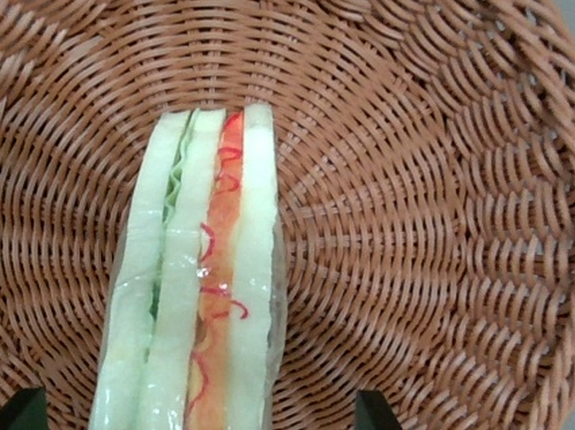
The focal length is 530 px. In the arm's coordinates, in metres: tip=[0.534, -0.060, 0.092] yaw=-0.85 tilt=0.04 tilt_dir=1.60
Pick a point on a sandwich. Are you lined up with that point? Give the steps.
Sandwich: at (193, 332)
Spot straight below the gripper: (205, 398)
Error right in the image ≈ -0.002 m
Error up in the image ≈ 0.025 m
Image right, in the arm's axes = (cos(yaw), sin(yaw)) = (cos(-0.85), sin(-0.85)) = (0.660, -0.751)
Image up, in the arm's axes = (-sin(yaw), cos(yaw)) = (0.751, 0.660)
Move = error right × image right + error up × image up = -0.002 × (0.660, -0.751) + 0.025 × (0.751, 0.660) = (0.017, 0.018) m
Target = tip + move = (0.534, -0.060) + (0.017, 0.018) = (0.551, -0.042) m
Length of the move = √(0.017² + 0.018²) = 0.025 m
Lined up (within 0.02 m)? 0.025 ≥ 0.02, so no
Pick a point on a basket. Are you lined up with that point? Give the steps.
Basket: at (456, 143)
Spot straight below the gripper: (205, 398)
Error right in the image ≈ 0.102 m
Error up in the image ≈ 0.080 m
Image right, in the arm's axes = (cos(yaw), sin(yaw)) = (cos(-0.85), sin(-0.85)) = (0.660, -0.751)
Image up, in the arm's axes = (-sin(yaw), cos(yaw)) = (0.751, 0.660)
Move = error right × image right + error up × image up = 0.102 × (0.660, -0.751) + 0.080 × (0.751, 0.660) = (0.127, -0.024) m
Target = tip + move = (0.534, -0.060) + (0.127, -0.024) = (0.661, -0.084) m
Length of the move = √(0.127² + (-0.024)²) = 0.129 m
Lined up (within 0.02 m)? 0.129 ≥ 0.02, so no
